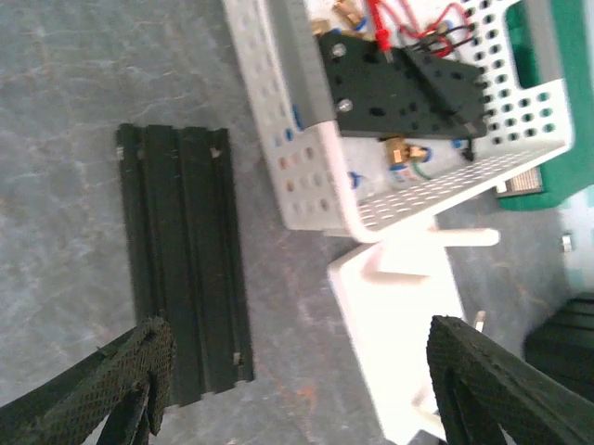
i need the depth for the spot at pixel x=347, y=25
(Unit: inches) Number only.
11.6
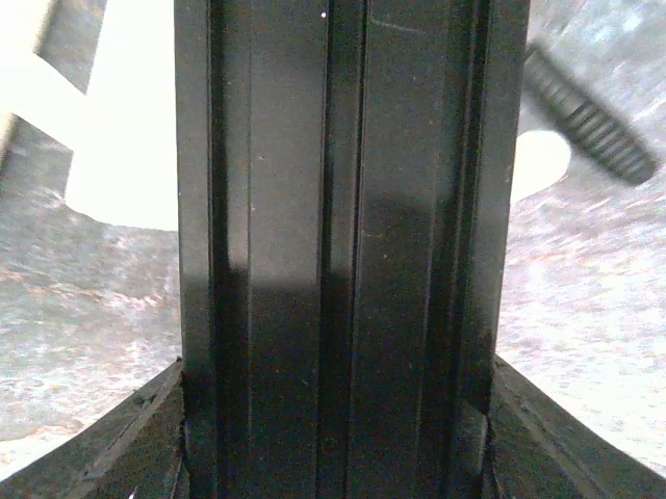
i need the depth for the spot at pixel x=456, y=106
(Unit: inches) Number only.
3.1
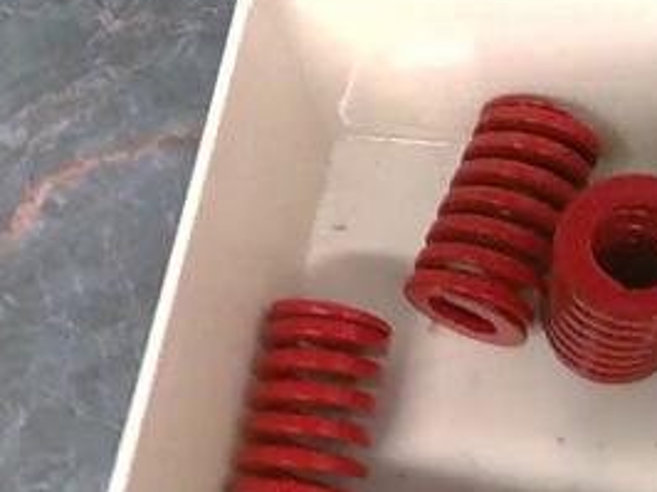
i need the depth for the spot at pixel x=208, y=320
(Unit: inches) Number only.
7.9
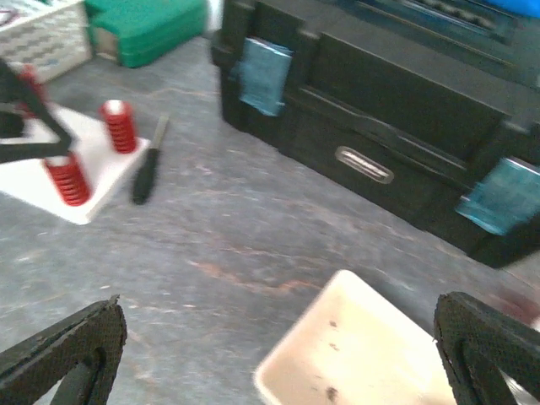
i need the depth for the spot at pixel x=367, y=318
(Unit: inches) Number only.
11.9
